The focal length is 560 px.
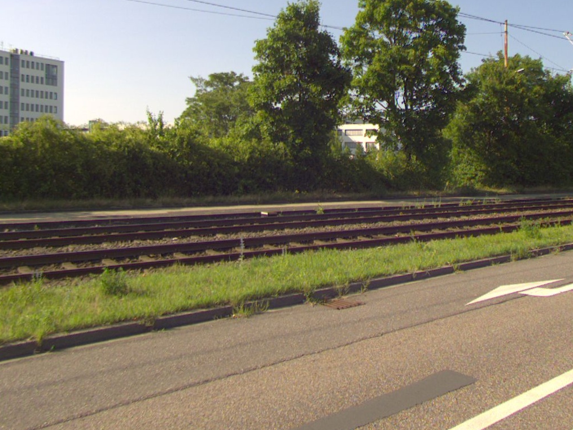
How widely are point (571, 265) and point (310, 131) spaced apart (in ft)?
60.4

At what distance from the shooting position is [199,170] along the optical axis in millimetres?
23495

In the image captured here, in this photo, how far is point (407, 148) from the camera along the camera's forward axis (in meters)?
32.0

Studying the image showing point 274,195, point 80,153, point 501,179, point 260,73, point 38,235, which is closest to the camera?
point 38,235

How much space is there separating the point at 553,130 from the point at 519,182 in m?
5.81

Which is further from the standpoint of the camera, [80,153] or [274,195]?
[274,195]

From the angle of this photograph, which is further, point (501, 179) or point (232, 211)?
point (501, 179)

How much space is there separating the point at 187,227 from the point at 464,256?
7.82 metres

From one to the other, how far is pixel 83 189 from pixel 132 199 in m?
1.90

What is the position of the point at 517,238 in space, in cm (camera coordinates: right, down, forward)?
(462, 44, 1121)

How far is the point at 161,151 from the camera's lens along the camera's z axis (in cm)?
2226

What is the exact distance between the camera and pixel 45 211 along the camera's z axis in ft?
62.2

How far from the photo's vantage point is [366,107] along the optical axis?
31604 mm

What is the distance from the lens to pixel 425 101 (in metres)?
32.6

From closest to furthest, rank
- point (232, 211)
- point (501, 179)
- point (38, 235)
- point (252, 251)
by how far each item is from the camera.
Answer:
point (252, 251) → point (38, 235) → point (232, 211) → point (501, 179)

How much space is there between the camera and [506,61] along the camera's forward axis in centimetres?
3853

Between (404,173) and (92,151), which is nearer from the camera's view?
(92,151)

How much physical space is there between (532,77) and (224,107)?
47399 millimetres

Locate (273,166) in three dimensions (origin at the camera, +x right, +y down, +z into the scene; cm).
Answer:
(-58, -215, 2559)

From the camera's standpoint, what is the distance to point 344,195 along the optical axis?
26.9 metres

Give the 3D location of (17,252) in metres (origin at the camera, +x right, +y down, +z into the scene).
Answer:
(-4.93, 0.64, 10.44)

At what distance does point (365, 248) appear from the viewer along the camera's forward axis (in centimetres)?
1016

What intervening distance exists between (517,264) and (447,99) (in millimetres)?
23216
